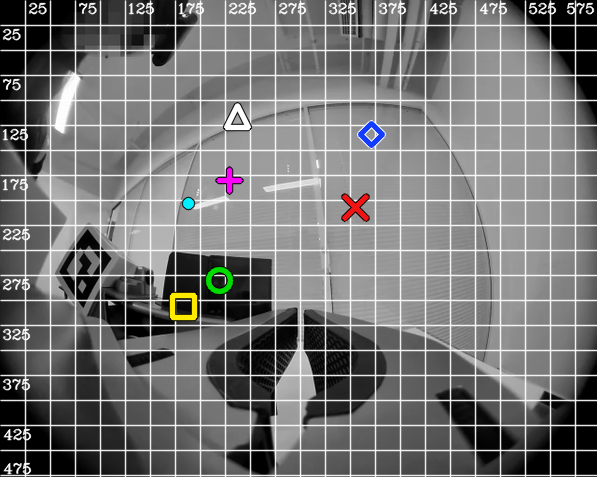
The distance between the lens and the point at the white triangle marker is 105 centimeters.
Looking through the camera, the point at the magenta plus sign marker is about 86 centimeters away.
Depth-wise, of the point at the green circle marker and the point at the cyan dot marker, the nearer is the point at the green circle marker.
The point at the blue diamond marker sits 77 centimeters from the camera.
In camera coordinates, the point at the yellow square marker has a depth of 12 centimeters.
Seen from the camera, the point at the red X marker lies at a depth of 68 centimeters.
